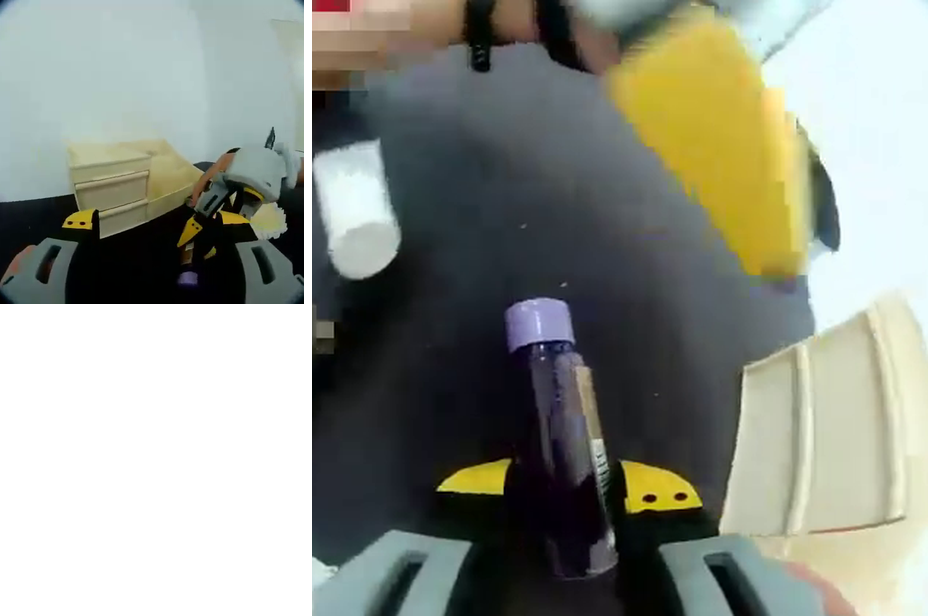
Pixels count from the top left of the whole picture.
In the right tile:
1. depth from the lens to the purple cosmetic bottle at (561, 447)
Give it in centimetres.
9.4
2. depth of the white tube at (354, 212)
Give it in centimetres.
7.6
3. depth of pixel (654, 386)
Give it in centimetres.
17.4
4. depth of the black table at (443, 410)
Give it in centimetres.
10.2
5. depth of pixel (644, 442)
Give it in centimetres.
15.2
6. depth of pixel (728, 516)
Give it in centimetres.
15.7
